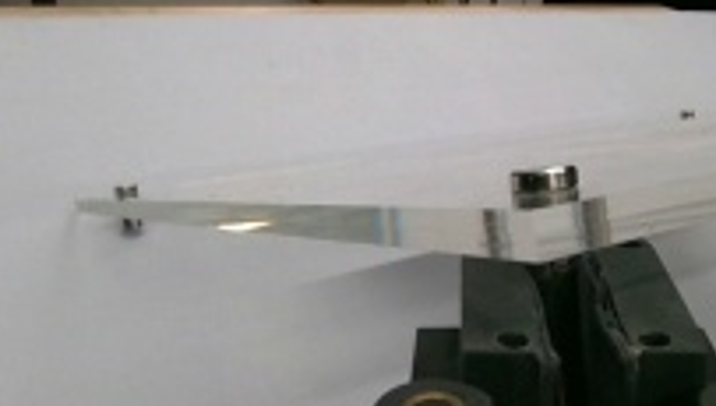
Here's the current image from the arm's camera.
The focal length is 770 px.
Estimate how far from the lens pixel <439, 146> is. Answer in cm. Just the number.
36.4
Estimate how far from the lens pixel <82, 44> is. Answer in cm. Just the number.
39.4
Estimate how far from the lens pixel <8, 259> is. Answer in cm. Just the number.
25.8
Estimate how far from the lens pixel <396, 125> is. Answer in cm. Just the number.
37.6
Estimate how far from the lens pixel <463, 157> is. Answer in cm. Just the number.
35.5
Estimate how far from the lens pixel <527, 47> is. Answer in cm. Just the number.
49.7
